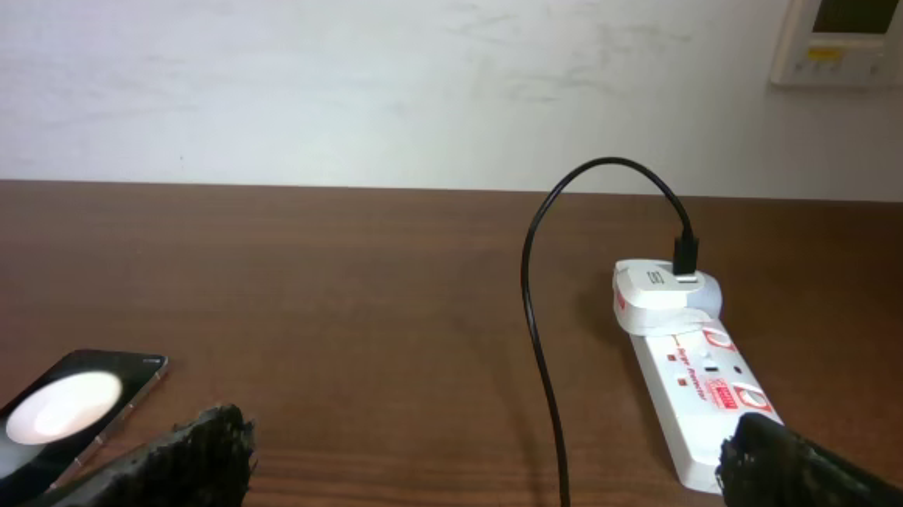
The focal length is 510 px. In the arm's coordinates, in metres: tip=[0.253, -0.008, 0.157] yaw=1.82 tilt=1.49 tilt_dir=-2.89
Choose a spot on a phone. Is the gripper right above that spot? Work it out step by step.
Phone: at (59, 419)
Spot straight below the gripper: below the picture
Offset right in the picture ≈ -0.254 m
Offset up in the picture ≈ 0.142 m
Picture right, in the arm's axes = (cos(yaw), sin(yaw)) = (cos(1.82), sin(1.82)) = (-0.247, 0.969)
Picture up, in the arm's axes = (-sin(yaw), cos(yaw)) = (-0.969, -0.247)
Move = offset right * picture right + offset up * picture up = -0.254 * (-0.247, 0.969) + 0.142 * (-0.969, -0.247) = (-0.075, -0.281) m
Target = tip + move = (0.253, -0.008) + (-0.075, -0.281) = (0.178, -0.289) m
Distance to move = sqrt((-0.075)^2 + (-0.281)^2) = 0.291 m
Lined up (within 0.02 m)? 0.291 >= 0.02, so no
